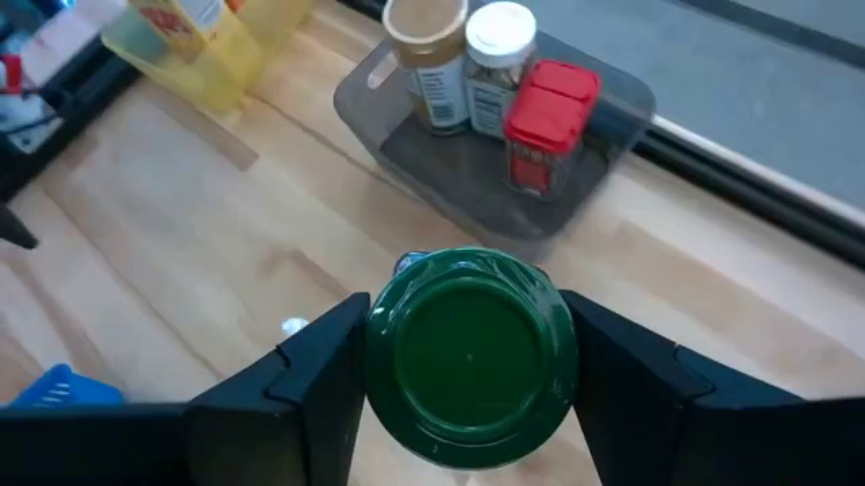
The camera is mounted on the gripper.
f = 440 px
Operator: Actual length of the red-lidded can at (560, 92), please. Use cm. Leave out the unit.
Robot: 9.5
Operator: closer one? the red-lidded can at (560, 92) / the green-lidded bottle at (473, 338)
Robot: green-lidded bottle
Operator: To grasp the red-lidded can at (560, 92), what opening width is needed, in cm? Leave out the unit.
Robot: 4.8
